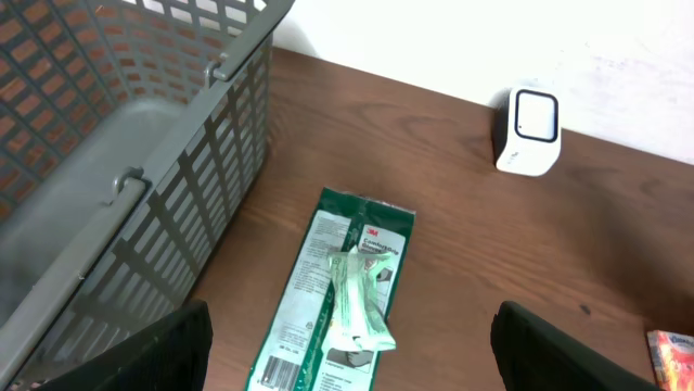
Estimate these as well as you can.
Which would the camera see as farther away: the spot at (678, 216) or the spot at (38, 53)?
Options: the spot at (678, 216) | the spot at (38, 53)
the spot at (678, 216)

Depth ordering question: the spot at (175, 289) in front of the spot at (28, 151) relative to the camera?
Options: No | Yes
Yes

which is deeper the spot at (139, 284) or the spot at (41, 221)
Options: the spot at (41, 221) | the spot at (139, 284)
the spot at (41, 221)

